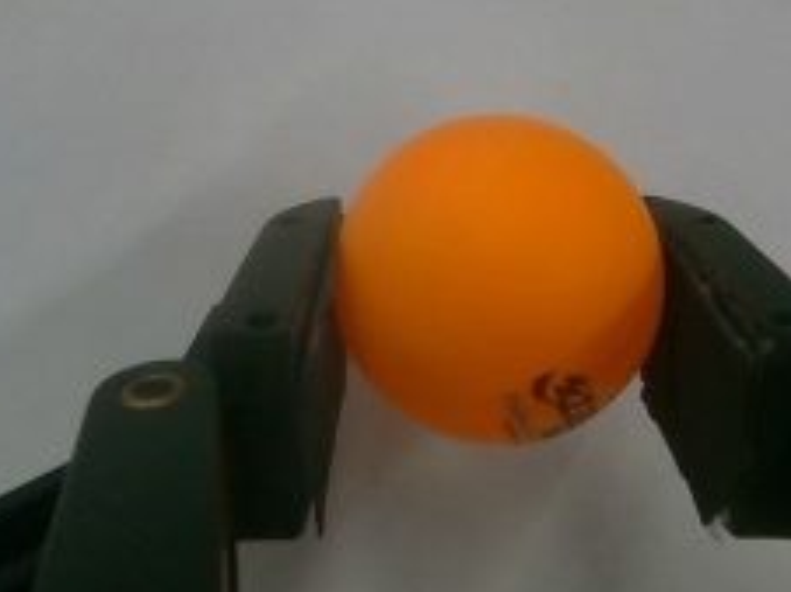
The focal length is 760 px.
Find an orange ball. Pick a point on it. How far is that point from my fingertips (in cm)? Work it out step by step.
Where the fingertips would meet: at (481, 264), depth ≈ 11.4 cm
Orange ball: at (502, 257), depth ≈ 6.8 cm
Forward = object depth - fingertip depth = 6.8 - 11.4 = -4.6 cm
Right of the fingertips ≈ -0.2 cm
Down from the fingertips ≈ -0.4 cm
Total distance = √(forward² + right² + down²) = √((-4.6)² + (-0.2)² + (-0.4)²) = 4.6 cm
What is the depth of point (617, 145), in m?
0.16
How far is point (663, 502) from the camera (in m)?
0.13
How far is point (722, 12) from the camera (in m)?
0.18
